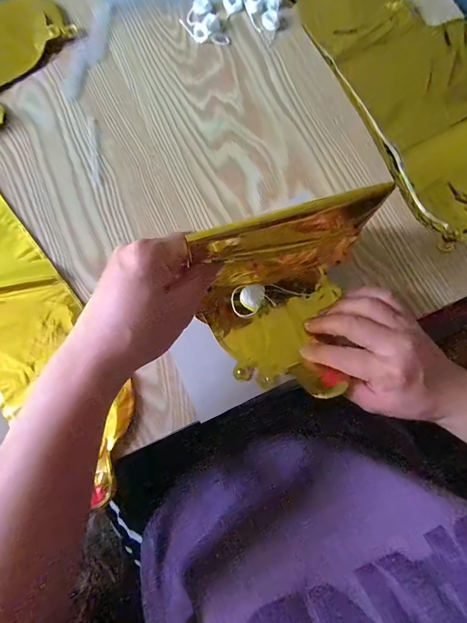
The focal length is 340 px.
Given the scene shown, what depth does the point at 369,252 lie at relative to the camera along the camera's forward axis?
344 mm

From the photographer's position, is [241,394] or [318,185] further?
[318,185]

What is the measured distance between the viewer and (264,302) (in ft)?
1.069

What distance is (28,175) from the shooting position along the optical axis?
36.2 cm

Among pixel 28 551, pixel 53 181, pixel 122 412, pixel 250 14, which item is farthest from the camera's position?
pixel 250 14

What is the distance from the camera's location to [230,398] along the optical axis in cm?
31.0

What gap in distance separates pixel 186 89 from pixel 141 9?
0.129 m

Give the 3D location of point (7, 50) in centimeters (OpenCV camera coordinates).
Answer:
(-25.5, -29.4, 39.2)

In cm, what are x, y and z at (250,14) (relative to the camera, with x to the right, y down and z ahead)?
(2.0, -34.8, 40.7)

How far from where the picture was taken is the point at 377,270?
34.1 centimetres

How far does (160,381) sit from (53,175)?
24.5cm

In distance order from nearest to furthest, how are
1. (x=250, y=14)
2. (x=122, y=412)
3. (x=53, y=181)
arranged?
(x=122, y=412)
(x=53, y=181)
(x=250, y=14)

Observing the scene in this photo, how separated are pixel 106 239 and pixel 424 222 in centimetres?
32.3

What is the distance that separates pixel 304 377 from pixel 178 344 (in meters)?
0.119

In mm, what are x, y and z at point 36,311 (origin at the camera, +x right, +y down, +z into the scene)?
(-188, 0, 328)

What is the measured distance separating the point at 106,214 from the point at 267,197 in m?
0.167

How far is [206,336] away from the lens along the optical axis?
0.321 m

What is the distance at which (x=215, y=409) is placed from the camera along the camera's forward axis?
12.13 inches

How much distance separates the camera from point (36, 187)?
35.8 cm

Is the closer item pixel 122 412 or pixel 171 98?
pixel 122 412

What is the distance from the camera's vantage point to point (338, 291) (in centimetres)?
33.1

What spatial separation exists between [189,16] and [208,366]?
40.8 centimetres

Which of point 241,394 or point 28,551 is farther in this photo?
point 241,394
